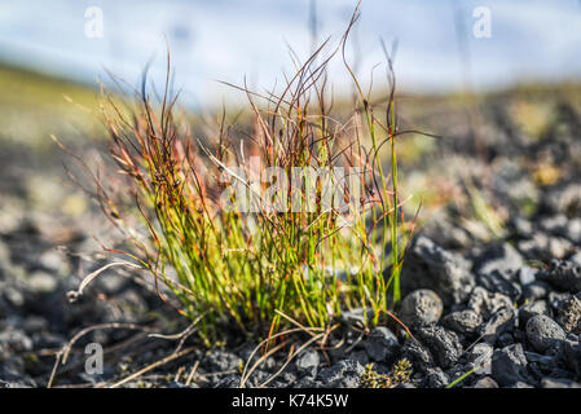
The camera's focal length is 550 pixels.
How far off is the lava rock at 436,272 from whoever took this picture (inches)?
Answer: 11.4 in.
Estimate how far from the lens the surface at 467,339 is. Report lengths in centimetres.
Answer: 26.3 cm.
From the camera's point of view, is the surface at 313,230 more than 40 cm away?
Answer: No.
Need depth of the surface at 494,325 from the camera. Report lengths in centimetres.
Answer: 26.1 cm.
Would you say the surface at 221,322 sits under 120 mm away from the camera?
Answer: No.
